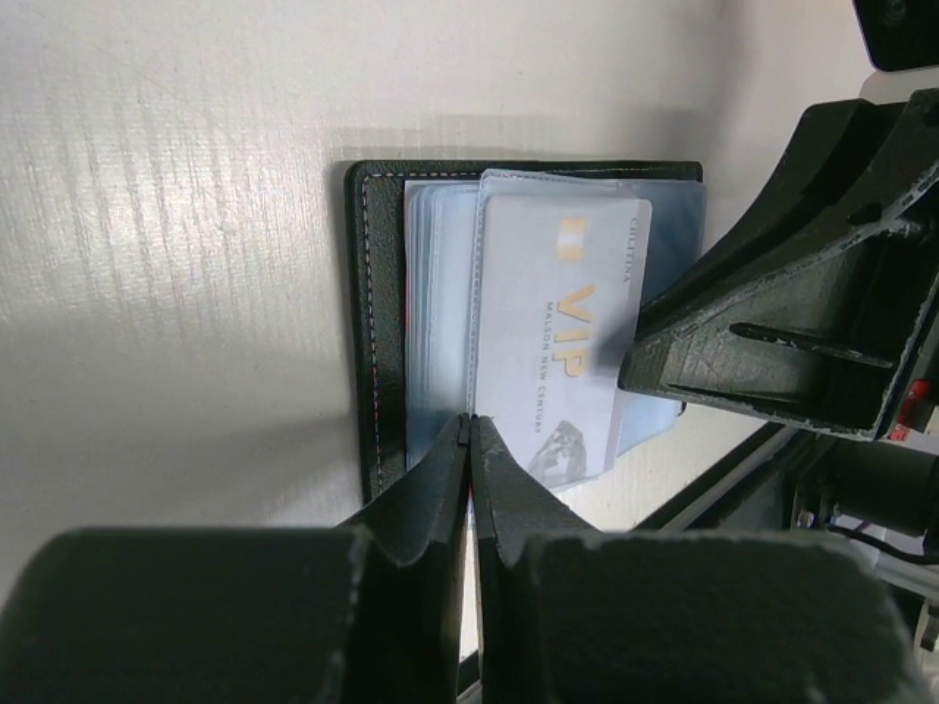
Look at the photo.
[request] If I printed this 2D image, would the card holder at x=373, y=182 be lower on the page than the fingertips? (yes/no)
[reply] no
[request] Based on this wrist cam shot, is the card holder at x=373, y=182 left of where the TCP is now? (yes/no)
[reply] yes
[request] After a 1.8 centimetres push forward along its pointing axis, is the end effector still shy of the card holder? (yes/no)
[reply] yes
